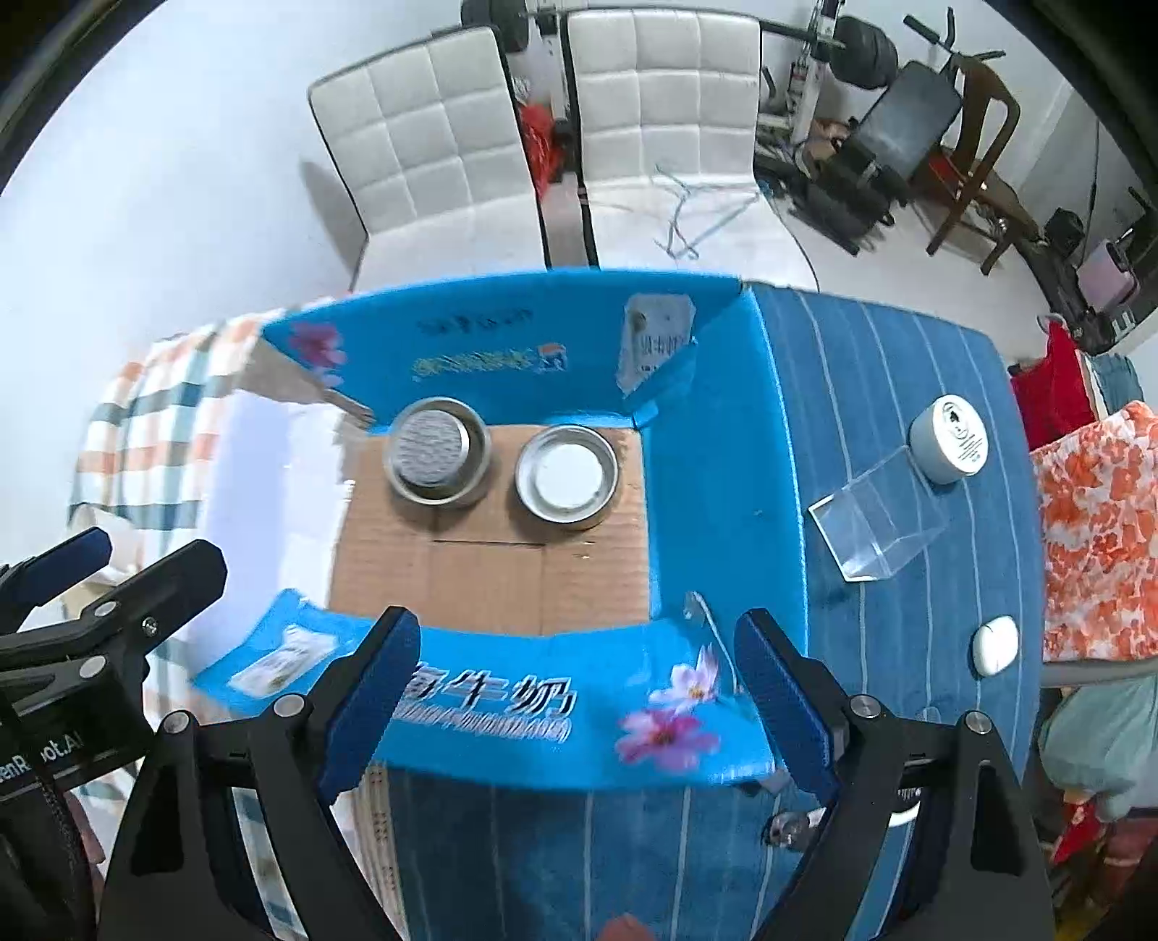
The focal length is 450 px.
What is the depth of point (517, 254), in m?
0.75
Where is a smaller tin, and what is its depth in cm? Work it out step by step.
Pixel: (569, 468)
Endpoints: (518, 458), (614, 490)
Size in the image = sqrt((614 - 518)^2 + (490 - 458)^2) = 101 px
True size: about 6.5 cm
Depth = focal length * true size / size in the image = 450 * 6.5 / 101 = 29.0 cm
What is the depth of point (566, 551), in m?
0.29
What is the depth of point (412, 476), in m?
0.26
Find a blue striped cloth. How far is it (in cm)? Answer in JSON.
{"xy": [488, 861], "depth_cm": 23.9}
